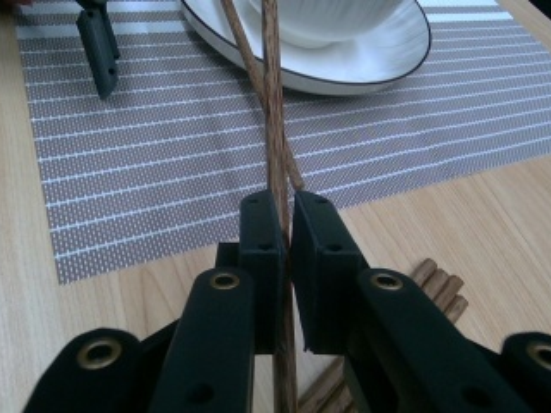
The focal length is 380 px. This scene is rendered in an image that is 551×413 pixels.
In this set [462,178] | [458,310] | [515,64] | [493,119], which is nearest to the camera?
[458,310]

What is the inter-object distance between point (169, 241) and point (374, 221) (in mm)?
109

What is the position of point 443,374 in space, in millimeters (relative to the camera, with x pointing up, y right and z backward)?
(-23, 23, -52)

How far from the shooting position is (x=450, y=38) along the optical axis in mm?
338

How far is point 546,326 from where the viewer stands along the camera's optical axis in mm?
203

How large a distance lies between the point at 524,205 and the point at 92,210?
254 mm

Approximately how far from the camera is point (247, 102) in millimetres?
225

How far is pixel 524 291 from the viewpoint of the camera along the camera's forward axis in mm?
211

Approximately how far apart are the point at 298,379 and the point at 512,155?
223mm

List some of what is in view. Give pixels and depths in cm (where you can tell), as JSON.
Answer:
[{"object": "white plate", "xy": [400, 52], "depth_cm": 27.0}, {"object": "brown chopstick", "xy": [274, 129]}]

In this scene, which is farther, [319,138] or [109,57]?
[319,138]

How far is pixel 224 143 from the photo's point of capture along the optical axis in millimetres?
204

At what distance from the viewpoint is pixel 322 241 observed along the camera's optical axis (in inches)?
3.17

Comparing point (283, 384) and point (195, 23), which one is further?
point (195, 23)

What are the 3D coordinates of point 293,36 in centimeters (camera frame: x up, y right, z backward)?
(10.7, 1.1, -23.6)

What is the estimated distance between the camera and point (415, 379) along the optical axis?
53mm

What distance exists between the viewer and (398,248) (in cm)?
20.2

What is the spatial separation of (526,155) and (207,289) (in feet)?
0.940
